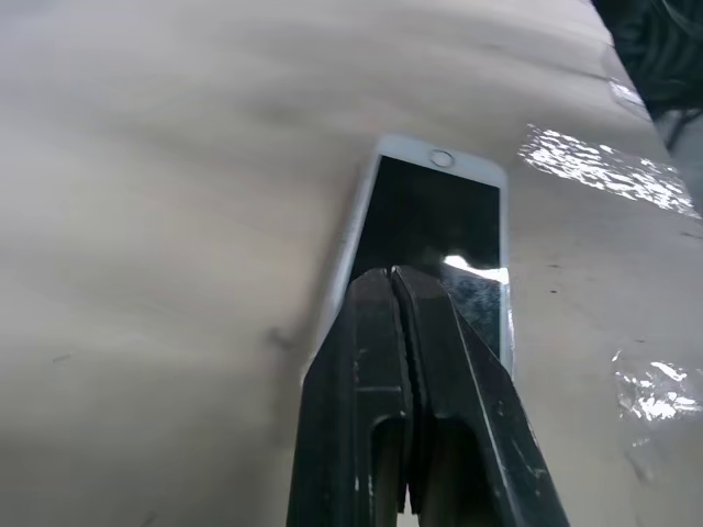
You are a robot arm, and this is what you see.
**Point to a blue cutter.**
Not in frame.

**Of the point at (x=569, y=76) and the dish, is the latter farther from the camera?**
No dish in view.

**Point to the screen.**
(x=433, y=226)

**Between the point at (x=480, y=101) and the point at (x=532, y=349), what's closest to the camera?**
point at (x=532, y=349)

